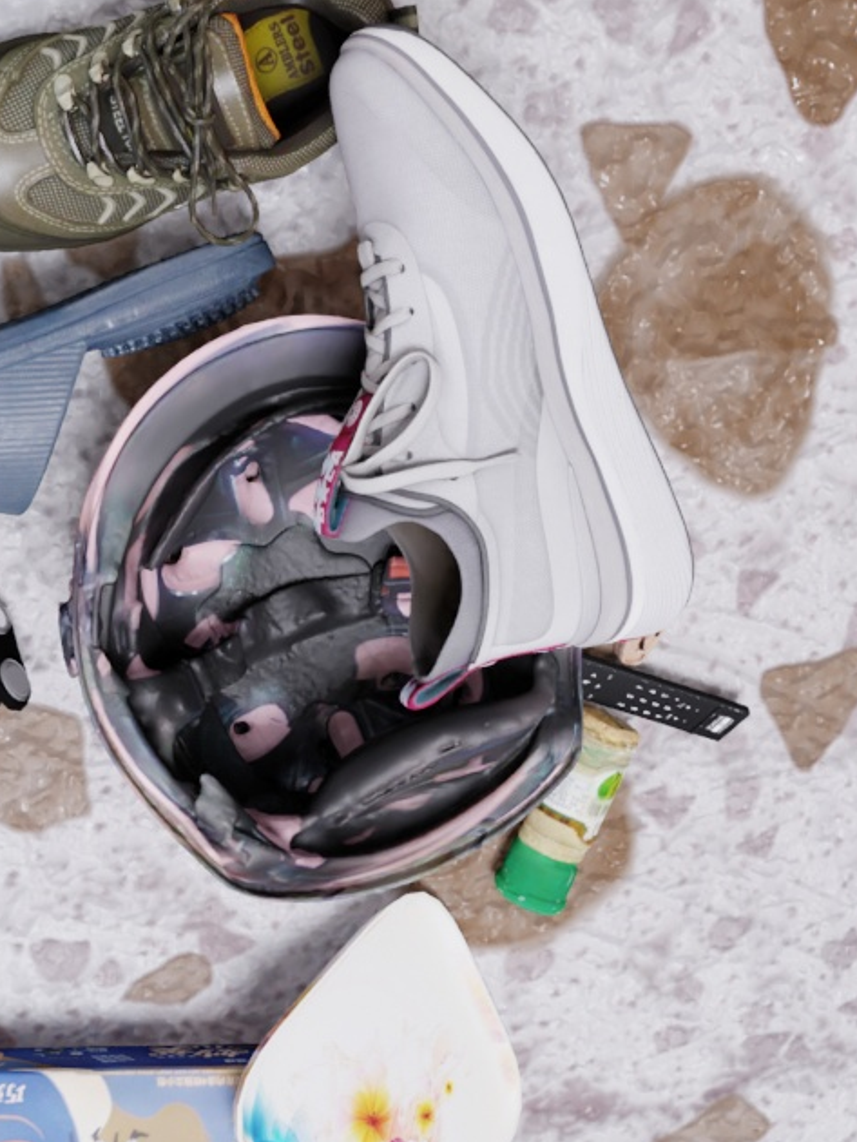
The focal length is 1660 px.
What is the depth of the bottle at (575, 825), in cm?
89.4
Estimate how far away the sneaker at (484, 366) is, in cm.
64.8
